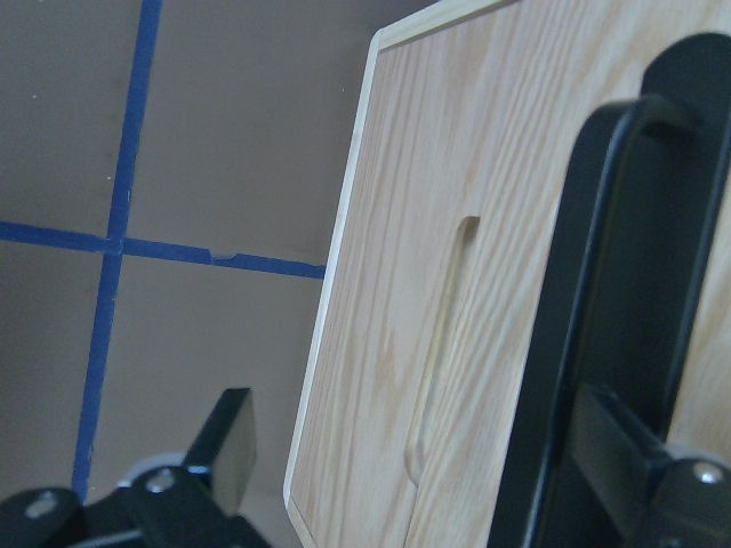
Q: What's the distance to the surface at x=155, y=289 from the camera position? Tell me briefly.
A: That's 12.7 inches.
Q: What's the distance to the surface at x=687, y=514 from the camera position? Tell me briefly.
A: That's 3.3 inches.
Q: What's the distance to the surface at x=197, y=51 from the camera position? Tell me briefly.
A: That's 12.1 inches.
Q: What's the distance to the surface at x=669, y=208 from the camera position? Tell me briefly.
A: That's 5.3 inches.
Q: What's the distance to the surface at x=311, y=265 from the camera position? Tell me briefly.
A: That's 14.3 inches.
